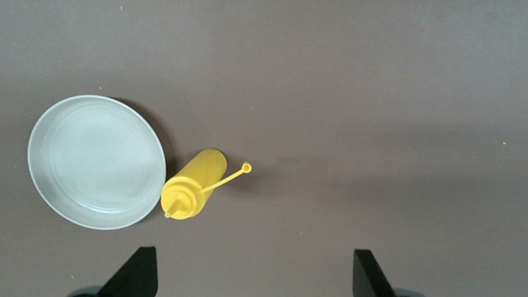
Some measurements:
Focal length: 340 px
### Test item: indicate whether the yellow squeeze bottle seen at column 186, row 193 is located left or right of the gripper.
left

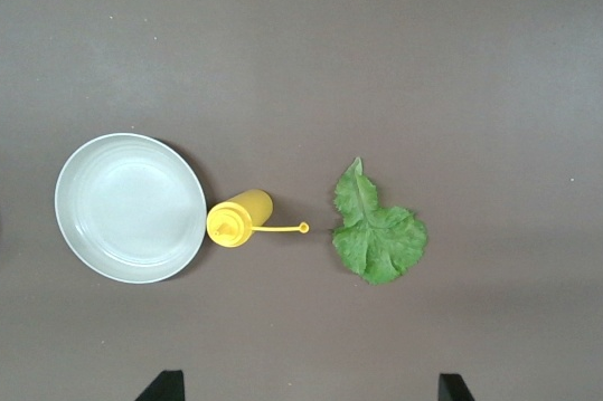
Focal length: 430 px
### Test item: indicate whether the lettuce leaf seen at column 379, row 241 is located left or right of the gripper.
right

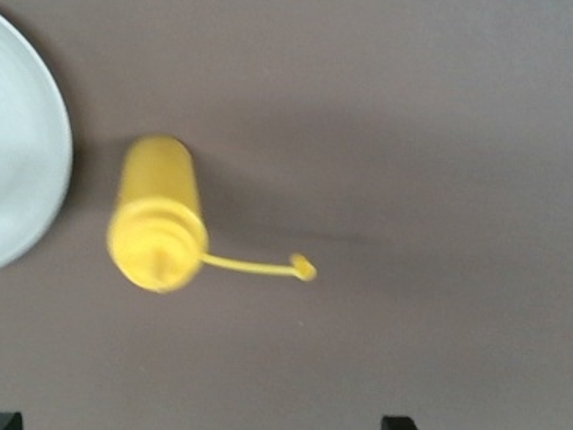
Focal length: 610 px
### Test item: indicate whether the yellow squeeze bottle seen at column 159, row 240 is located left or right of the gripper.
left

